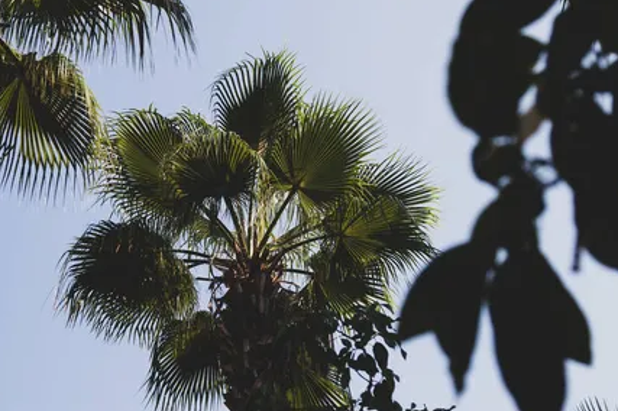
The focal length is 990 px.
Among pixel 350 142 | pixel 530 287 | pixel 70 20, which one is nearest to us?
pixel 530 287

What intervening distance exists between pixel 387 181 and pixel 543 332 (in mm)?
6934

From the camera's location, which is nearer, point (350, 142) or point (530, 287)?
point (530, 287)

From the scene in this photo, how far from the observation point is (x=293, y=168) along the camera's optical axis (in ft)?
22.9

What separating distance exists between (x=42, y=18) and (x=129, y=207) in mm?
1780

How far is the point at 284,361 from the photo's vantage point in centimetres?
530

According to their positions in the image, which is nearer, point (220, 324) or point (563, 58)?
point (563, 58)

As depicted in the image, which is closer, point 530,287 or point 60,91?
point 530,287

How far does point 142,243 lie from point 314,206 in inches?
49.5

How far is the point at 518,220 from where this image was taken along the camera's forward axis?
0.62 m

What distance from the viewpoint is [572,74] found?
70cm

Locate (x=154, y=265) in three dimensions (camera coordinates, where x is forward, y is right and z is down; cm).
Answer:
(705, -111, 43)

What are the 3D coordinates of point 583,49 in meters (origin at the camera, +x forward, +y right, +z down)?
(0.71, 0.20, -0.11)

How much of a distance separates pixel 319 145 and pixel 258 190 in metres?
0.54

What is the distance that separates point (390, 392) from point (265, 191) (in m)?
2.98

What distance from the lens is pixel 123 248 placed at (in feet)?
22.8

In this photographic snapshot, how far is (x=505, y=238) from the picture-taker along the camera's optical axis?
2.01 feet

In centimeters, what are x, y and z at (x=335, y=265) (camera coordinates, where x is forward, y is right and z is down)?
(690, 18, 42)

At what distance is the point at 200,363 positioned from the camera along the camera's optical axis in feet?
25.2

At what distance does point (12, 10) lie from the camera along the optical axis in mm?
5767

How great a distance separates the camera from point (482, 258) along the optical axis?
61 cm

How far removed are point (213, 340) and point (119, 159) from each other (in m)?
1.53

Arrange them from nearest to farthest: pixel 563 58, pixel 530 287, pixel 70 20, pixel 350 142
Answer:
1. pixel 530 287
2. pixel 563 58
3. pixel 70 20
4. pixel 350 142
